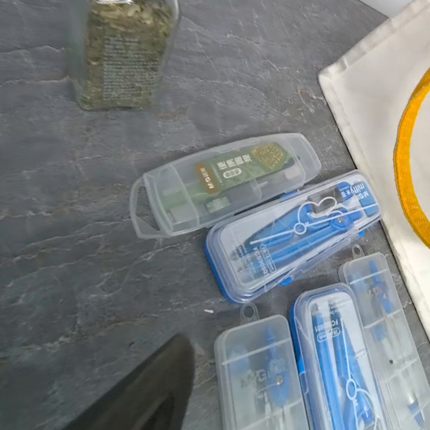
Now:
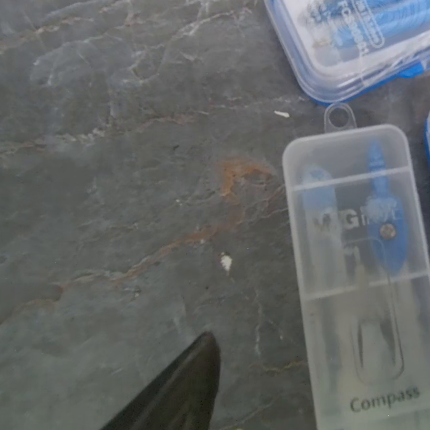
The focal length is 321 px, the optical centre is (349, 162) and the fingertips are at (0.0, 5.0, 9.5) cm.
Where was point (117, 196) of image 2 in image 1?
[76, 392]
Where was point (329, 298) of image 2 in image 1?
out of view
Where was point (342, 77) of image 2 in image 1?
[253, 288]
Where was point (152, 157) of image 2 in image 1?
[111, 354]
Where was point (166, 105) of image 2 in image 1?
[126, 312]
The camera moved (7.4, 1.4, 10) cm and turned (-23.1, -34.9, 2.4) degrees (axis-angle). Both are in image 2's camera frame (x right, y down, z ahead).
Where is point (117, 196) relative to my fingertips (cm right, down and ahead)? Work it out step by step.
In image 1: (76, 392)
Lens distortion: small
Without the rotation = (76, 392) rotated by (23.1, 34.9, -2.4) degrees = (340, 208)
Disparity in x = 340 - 117 = 223 px
Pixels from centre = 340 - 349 = -9 px
Depth = (focal length * move right - pixels from centre * move ahead) / disparity = (321 * 7.4 - (-9) * 10) / 223 = (2375.4 - (-90)) / 223 = 2465.4 / 223 = 11.1 cm
Right of the camera = (x - centre x) * depth / focal length = (117 - 349) * 11.1 / 321 = -8.0 cm
Down from the camera = (y - centre y) * depth / focal length = (196 - 162) * 11.1 / 321 = 1.2 cm
Offset = (right, down, depth) - fingertips = (-8.0, 1.2, 11.1) - (0.0, 5.0, 9.5) = (-8.0, -3.8, 1.6) cm
Between the fingers? no
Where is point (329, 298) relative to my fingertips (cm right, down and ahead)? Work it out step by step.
In image 1: out of view, so can't triangulate
Estimated depth: about 11.2 cm
Right of the camera: about -0.7 cm
Down from the camera: about 4.4 cm
Offset = (right, down, depth) - fingertips = (-0.7, 4.4, 11.2) - (0.0, 5.0, 9.5) = (-0.7, -0.6, 1.7) cm
Between the fingers? no
